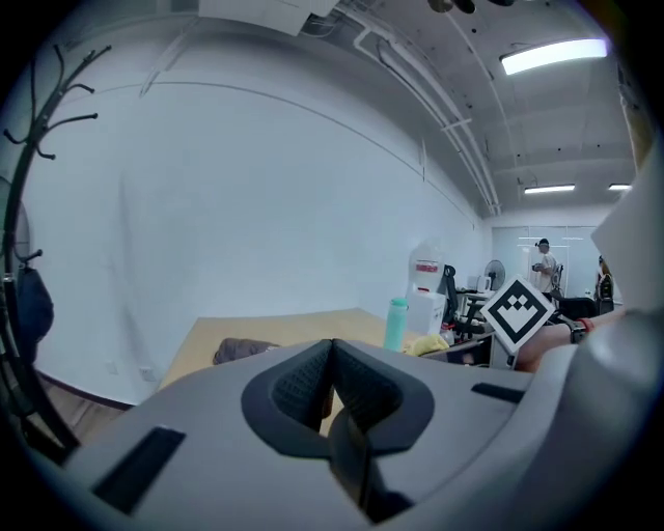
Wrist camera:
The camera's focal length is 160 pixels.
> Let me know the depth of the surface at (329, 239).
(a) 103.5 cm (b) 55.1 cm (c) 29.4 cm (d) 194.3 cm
a
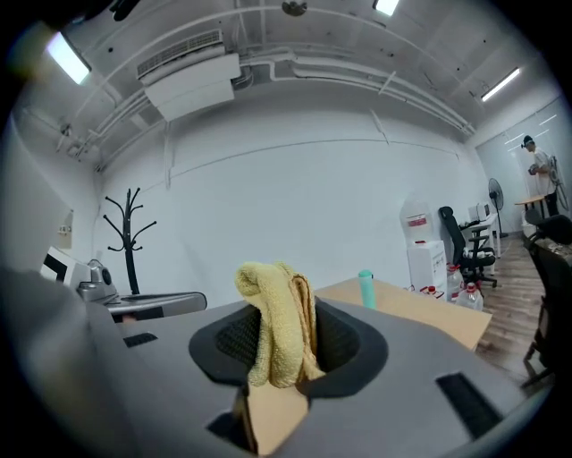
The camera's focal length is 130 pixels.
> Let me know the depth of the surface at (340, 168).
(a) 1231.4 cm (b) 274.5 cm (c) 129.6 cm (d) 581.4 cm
c
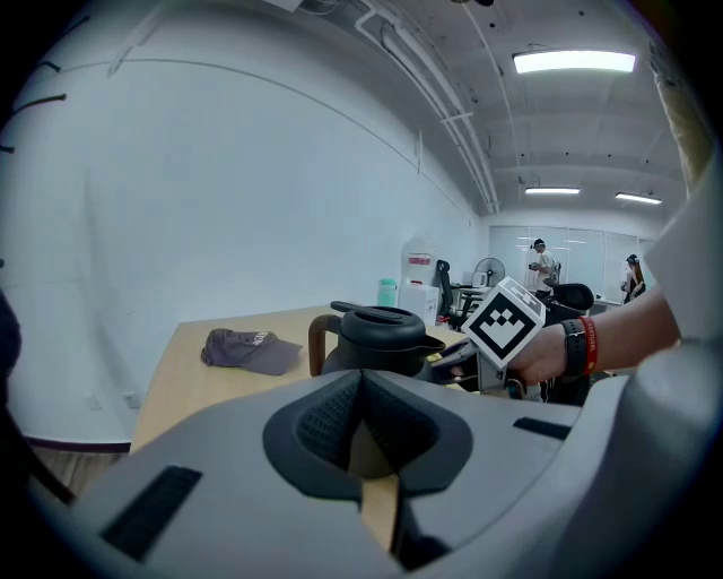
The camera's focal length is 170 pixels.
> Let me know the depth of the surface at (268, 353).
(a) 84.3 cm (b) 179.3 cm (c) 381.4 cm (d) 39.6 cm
d
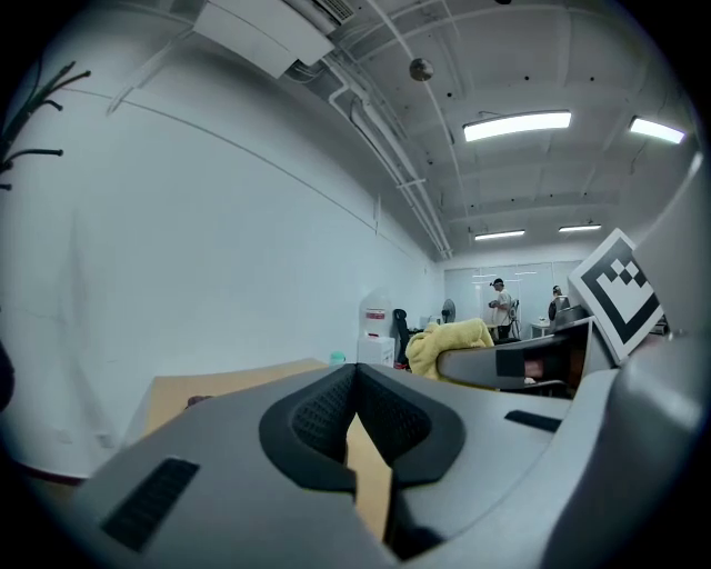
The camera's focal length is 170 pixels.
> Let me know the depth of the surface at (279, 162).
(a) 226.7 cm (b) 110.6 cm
b
